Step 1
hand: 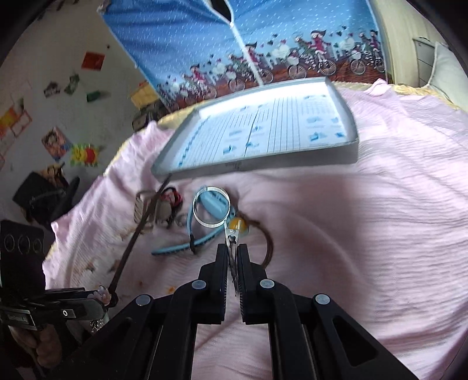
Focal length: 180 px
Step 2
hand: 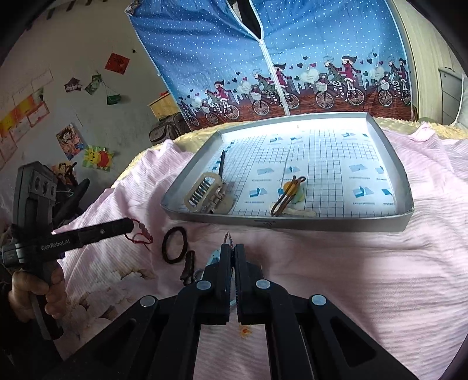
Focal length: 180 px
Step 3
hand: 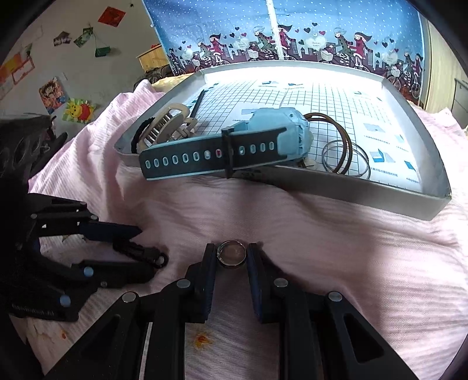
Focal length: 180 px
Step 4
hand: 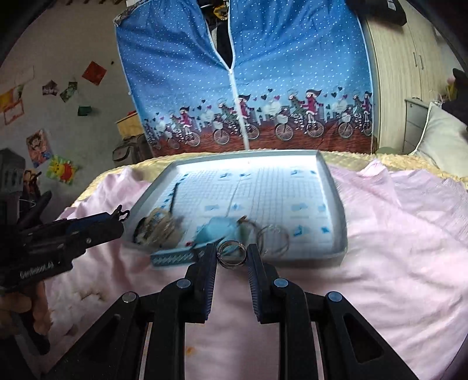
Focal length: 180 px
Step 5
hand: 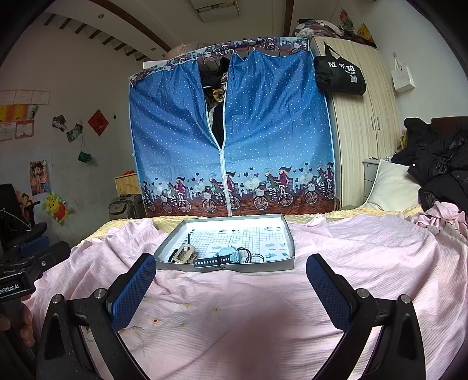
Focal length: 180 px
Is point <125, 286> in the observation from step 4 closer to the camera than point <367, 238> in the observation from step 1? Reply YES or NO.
NO
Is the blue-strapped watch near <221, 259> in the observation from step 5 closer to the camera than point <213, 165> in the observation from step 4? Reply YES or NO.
YES
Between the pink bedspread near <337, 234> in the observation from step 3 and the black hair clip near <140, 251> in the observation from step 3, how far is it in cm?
13.2 cm
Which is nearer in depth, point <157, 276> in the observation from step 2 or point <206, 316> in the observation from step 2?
Point <206, 316> in the observation from step 2
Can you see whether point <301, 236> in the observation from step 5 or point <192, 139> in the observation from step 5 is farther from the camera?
Point <192, 139> in the observation from step 5
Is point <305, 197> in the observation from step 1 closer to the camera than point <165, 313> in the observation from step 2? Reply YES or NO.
NO
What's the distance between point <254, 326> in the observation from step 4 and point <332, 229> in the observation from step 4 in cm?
16.1 cm
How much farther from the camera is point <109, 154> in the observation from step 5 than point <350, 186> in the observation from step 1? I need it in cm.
204.1 cm
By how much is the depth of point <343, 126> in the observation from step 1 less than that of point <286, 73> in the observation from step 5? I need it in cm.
72.6 cm
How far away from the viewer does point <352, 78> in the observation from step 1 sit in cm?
61.7 cm
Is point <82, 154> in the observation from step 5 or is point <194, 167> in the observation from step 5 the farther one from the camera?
Point <82, 154> in the observation from step 5
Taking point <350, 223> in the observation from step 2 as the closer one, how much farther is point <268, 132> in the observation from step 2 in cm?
21.9 cm
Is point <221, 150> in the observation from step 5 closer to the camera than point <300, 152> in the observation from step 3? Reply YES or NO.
NO
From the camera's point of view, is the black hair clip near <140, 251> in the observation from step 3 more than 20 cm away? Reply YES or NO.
NO
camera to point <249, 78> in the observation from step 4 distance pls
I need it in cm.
75.7 cm
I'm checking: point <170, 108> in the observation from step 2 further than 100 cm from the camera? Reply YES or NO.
YES
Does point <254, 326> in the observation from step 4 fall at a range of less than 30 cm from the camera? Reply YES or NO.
YES
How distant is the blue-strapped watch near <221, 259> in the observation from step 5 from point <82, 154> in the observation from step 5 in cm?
242.0 cm
